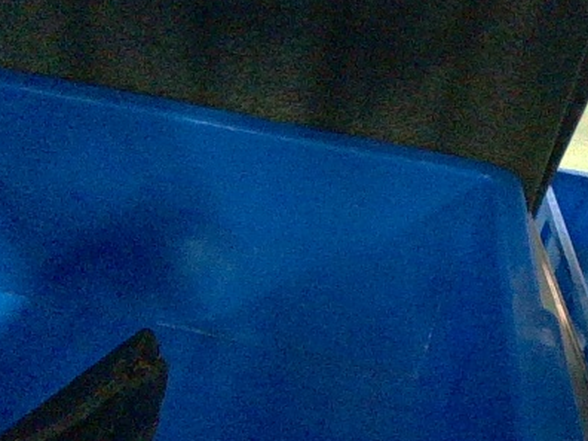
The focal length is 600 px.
Tell me if the spot at pixel <70, 290> is nearer to the camera than 30 inches.
yes
Measure the straight-line distance from the spot at pixel <226, 195> to the spot at pixel <6, 122>. [inches]
5
Is the spot at pixel <181, 126> more than 6 inches from where the picture was taken?
yes
